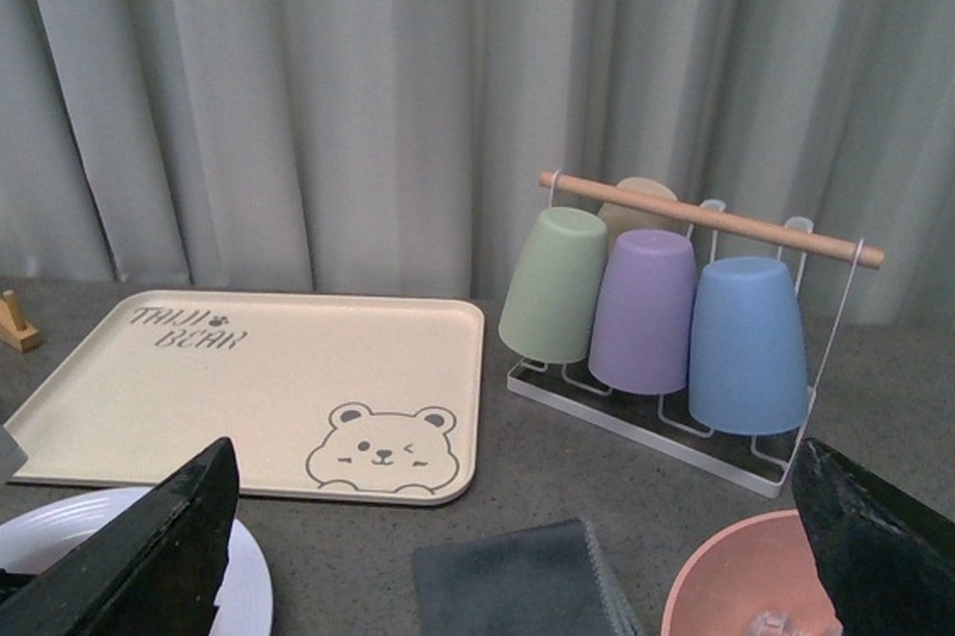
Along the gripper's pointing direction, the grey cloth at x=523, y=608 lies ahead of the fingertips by 7.1 inches.
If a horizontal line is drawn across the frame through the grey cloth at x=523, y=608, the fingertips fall above it.
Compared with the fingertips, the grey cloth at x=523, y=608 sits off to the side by 1.5 inches to the right.
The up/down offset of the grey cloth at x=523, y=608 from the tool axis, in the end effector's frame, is 11.3 inches down.
